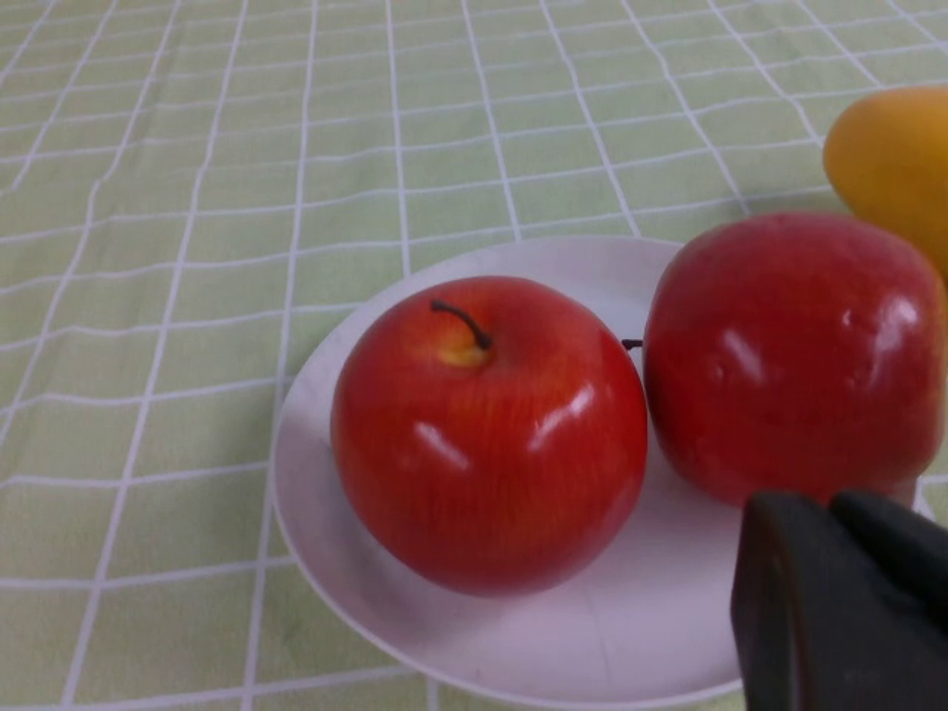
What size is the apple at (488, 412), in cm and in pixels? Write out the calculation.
Physical size ≈ 8.2 cm
Opposite edges: (488, 276), (488, 594)
Apparent size = 594 - 276 = 318 px
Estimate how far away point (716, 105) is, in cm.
44.5
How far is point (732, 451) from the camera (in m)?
0.223
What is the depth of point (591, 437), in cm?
20.5
